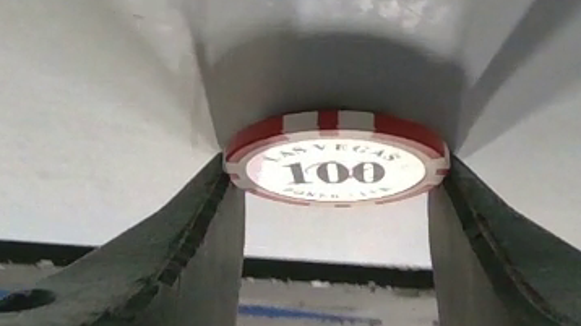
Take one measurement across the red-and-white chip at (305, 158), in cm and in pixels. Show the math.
Physical span ≈ 4.0 cm
Opposite edges: (226, 158), (448, 158)
Span in the image = 448 − 226 = 222 px
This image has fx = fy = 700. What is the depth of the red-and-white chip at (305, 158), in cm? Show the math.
Distance from the camera = focal length × physical span ÷ span in the image = 700 × 4.0 ÷ 222 = 12.6 cm
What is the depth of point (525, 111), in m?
0.13
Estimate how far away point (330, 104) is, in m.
0.12
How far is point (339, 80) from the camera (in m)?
0.12
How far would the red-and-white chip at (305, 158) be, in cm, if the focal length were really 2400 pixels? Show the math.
Distance from the camera = focal length × physical span ÷ span in the image = 2400 × 4.0 ÷ 222 = 43.2 cm
